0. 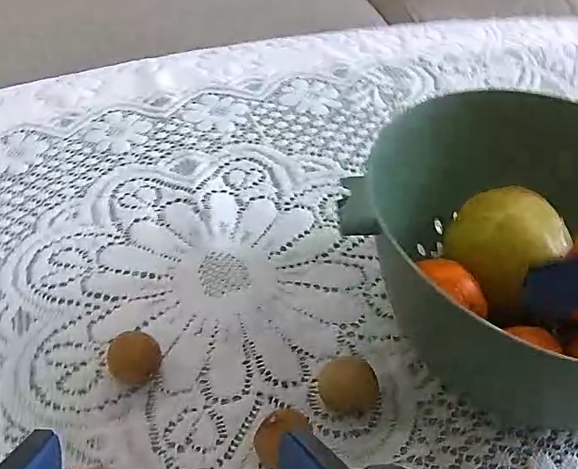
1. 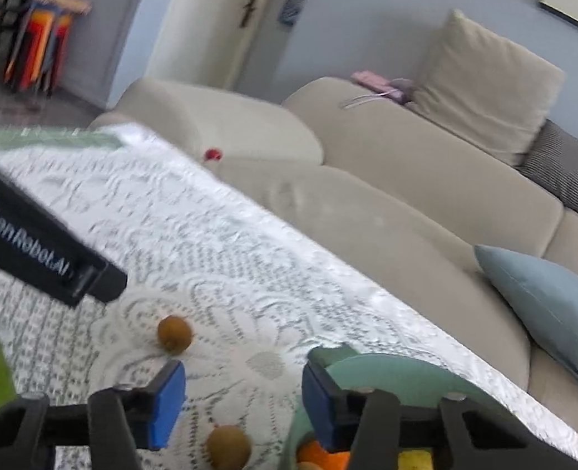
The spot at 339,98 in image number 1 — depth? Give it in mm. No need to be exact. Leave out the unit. 1341
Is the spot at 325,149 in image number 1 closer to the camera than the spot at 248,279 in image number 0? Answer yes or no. no
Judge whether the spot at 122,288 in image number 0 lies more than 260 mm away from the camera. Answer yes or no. yes
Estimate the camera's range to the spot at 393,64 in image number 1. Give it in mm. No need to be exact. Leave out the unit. 1412
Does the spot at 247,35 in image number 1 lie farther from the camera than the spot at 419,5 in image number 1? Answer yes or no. yes
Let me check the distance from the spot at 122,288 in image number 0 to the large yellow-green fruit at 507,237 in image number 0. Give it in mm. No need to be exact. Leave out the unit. 198
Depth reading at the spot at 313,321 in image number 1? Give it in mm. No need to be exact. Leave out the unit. 397
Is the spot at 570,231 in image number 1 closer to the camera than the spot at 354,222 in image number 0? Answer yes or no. no
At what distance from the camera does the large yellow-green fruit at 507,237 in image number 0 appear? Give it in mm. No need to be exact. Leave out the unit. 294
